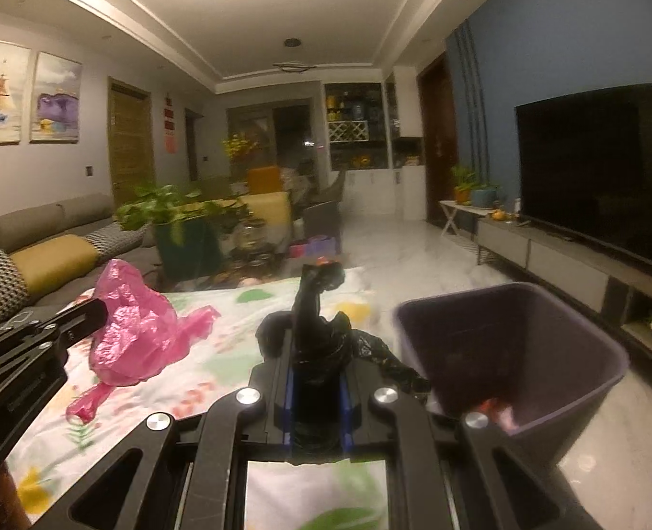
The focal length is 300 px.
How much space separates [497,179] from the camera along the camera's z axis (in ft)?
7.41

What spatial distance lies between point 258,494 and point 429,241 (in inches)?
120.56

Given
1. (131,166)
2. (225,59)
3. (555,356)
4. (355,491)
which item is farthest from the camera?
(225,59)

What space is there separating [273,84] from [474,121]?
3297mm

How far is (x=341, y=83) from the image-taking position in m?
4.26

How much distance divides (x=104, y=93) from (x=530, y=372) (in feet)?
11.11

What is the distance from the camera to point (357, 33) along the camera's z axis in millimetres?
2868

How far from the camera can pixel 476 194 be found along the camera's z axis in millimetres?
2221

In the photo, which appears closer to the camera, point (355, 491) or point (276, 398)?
point (276, 398)

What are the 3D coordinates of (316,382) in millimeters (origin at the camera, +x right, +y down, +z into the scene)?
(-3, 41, 98)

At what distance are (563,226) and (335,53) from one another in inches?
148.81

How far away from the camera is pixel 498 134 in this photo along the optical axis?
2087 mm

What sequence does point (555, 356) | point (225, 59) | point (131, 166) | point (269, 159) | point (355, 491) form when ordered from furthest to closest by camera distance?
point (269, 159)
point (225, 59)
point (131, 166)
point (555, 356)
point (355, 491)

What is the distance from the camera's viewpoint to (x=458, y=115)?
2.75 meters

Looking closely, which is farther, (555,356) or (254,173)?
(254,173)

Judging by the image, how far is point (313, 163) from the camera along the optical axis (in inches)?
186.90

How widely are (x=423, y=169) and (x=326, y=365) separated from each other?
4.43 meters

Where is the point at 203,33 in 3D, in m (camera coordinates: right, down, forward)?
(-1.339, -2.625, 2.363)

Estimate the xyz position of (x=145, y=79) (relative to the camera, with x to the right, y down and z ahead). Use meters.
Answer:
(-2.149, -2.267, 2.573)

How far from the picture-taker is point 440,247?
2.70 metres

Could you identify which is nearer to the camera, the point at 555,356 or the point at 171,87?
the point at 555,356

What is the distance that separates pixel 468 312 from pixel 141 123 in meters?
3.77

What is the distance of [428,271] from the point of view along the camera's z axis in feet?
7.03
